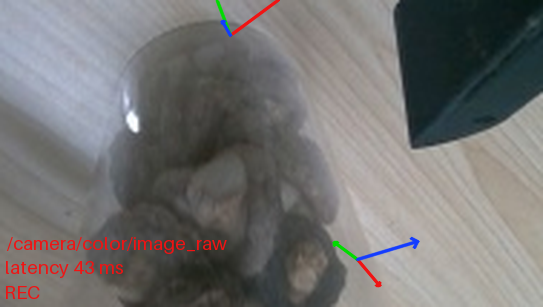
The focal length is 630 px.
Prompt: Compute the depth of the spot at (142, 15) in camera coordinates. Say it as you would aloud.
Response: eighteen centimetres

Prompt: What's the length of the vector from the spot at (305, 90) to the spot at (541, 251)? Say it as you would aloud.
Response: eleven centimetres

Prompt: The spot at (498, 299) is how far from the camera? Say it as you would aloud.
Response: twenty-five centimetres

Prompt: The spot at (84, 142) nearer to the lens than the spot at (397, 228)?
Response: yes

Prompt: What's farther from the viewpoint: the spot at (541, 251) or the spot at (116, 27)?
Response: the spot at (541, 251)

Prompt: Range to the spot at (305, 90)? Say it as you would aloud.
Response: nineteen centimetres

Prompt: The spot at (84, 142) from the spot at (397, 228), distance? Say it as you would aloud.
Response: eleven centimetres

